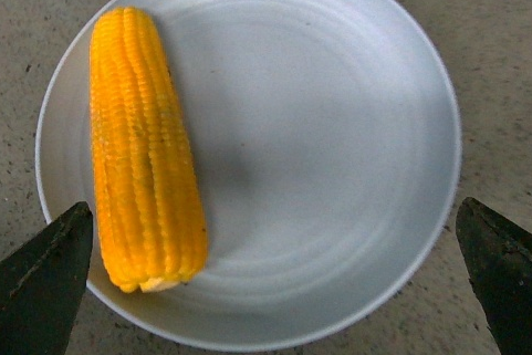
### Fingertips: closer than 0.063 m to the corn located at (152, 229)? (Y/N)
N

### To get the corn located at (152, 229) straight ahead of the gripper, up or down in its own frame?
down

